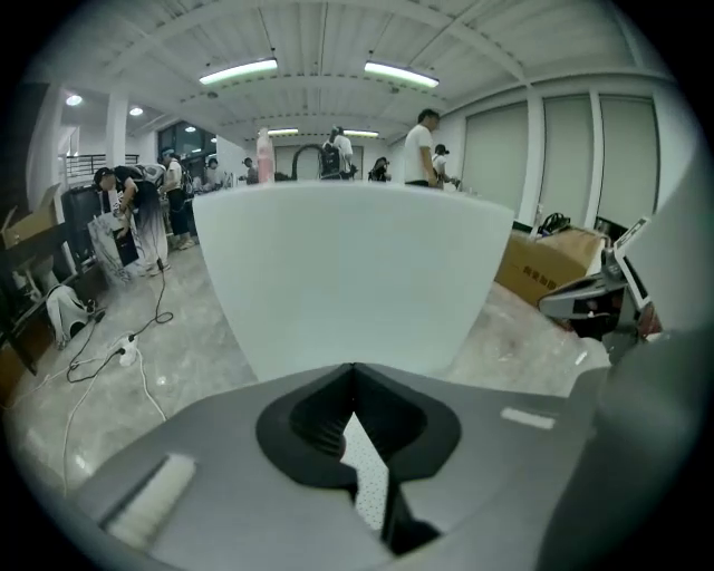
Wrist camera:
Say the depth of the tub wall near (358,268). -> 32.5 cm.
does the point at (234,306) exceed 22 cm in distance from the camera
(yes/no) -> Yes.
How far is the point at (258,315) from the tub wall near (358,268)? -> 24.8 cm.
Tell me if the point at (258,315) is farther away than the point at (365,192). (yes/no) -> Yes.
What's the distance from my viewpoint to the point at (250,300)? -> 32.7 cm.
